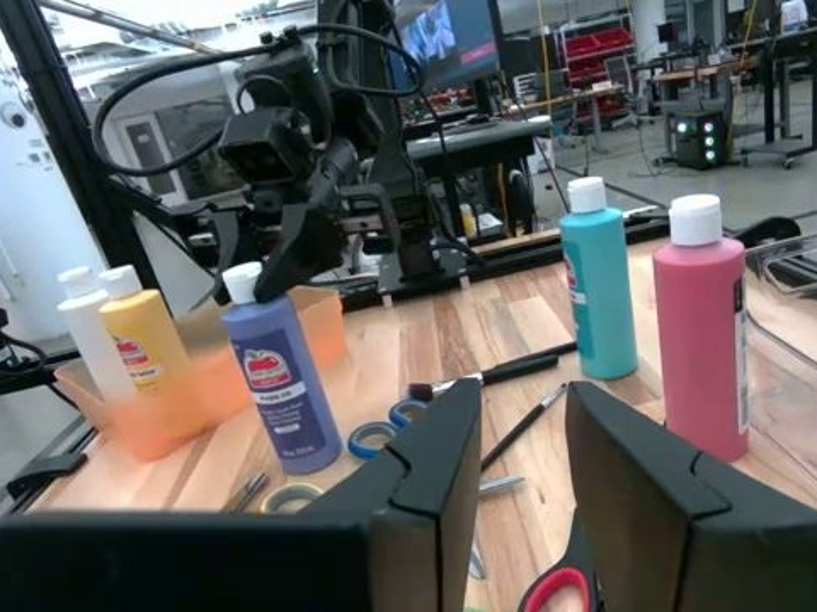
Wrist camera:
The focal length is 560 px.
Query: In photo terms, if a rope tied to the teal bottle located at column 601, row 281 is pulled rightwards, does the teal bottle located at column 601, row 281 move toward the centre or away from the centre?
Result: away from the centre
Query: Would the horizontal pixel coordinate of the centre be larger than that of the pink bottle located at column 698, row 328?
Result: no
Query: To centre the pink bottle located at column 698, row 328 in the photo, should the pink bottle located at column 698, row 328 be slid right or left, as seen from the camera?
Result: left
Query: Relative to the teal bottle located at column 601, row 281, is a leftward gripper move in the camera view a move away from or toward it?
Result: away from
